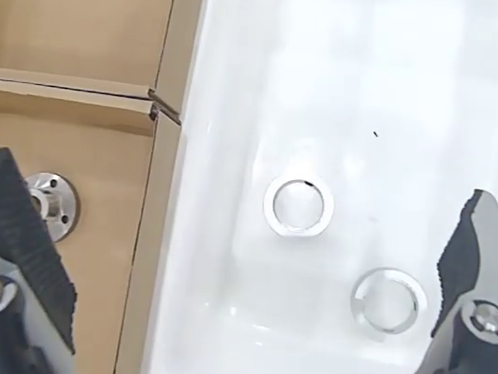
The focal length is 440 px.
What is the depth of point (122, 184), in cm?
34.2
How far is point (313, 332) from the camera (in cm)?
31.3
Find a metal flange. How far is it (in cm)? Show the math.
Location: (53, 198)
Edge pixels: (43, 171), (71, 230)
Size in the image = sqrt((71 - 43)^2 + (230 - 171)^2) = 65 px
Physical size ≈ 5.2 cm
Depth = focal length * physical size / size in the image = 440 * 5.2 / 65 = 35.2 cm
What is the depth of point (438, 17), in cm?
32.5
